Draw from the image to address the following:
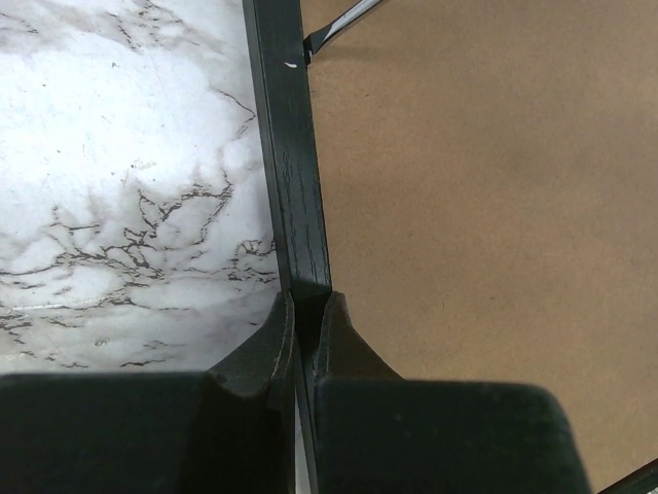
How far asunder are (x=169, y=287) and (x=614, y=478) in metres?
0.28

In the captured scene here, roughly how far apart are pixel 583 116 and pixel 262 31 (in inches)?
6.13

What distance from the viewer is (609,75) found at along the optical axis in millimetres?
194

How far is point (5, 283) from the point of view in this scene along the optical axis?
121 mm

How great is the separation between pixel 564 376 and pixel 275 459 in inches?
7.84

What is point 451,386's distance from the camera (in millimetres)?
34

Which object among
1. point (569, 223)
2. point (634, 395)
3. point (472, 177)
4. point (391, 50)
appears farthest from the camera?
point (634, 395)

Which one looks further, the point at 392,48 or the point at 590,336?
the point at 590,336

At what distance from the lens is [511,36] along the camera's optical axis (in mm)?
169

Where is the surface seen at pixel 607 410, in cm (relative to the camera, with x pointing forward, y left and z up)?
(22.9, -15.8, -9.1)

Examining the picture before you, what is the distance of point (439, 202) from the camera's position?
0.547 feet

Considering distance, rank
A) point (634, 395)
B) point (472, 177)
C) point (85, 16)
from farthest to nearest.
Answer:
point (634, 395) → point (472, 177) → point (85, 16)

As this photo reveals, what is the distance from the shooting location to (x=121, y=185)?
130 millimetres

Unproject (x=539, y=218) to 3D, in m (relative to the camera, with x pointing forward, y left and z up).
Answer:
(0.188, -0.097, 0.016)

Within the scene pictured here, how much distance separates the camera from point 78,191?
125mm

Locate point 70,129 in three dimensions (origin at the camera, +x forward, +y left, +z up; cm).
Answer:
(12.2, 8.0, 3.8)

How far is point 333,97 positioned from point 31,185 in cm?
10.1

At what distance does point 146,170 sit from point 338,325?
8.2cm

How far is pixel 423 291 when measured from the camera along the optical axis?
170mm

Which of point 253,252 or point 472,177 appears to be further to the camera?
point 472,177

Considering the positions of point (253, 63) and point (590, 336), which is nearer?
point (253, 63)

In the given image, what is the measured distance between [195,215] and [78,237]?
0.04 m

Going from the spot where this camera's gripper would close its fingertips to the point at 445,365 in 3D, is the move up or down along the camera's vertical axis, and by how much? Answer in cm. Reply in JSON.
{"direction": "down", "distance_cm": 3.2}

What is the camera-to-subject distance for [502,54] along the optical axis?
16.8 cm

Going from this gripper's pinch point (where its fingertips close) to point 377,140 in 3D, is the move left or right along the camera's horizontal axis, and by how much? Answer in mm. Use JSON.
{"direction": "right", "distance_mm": 24}

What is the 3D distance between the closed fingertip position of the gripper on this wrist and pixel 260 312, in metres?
0.02

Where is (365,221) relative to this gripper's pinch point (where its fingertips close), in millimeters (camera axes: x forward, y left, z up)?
(7, -19, 30)
